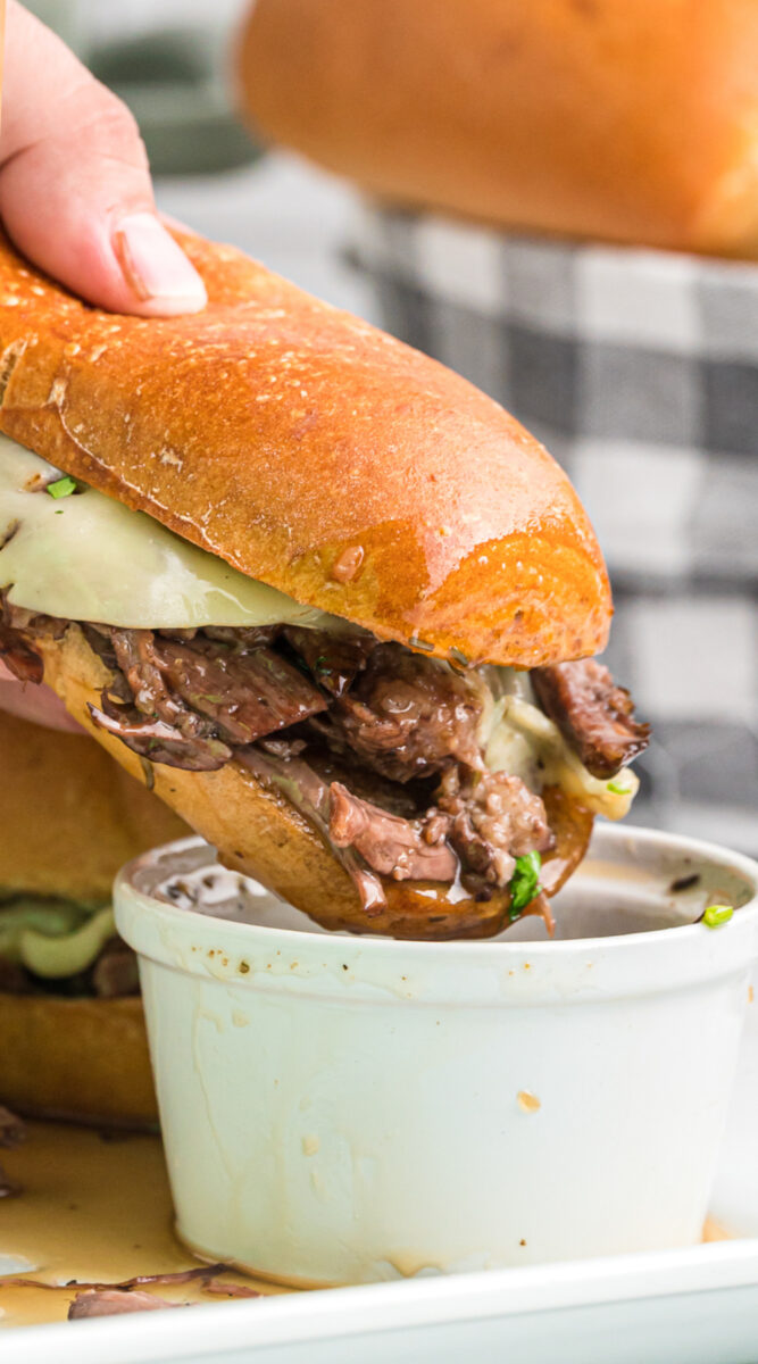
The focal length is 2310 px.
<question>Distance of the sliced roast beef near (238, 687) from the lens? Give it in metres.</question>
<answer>That's 0.326 m.</answer>
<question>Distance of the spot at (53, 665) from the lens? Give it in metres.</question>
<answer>That's 0.335 m.</answer>
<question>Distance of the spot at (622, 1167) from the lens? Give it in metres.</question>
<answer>That's 0.325 m.</answer>
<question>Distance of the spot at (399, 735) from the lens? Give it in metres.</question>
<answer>That's 0.324 m.</answer>
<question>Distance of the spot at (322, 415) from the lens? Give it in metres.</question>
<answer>That's 0.318 m.</answer>
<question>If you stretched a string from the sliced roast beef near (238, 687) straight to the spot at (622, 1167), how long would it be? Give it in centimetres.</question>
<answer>Best guess: 8.7 cm.</answer>
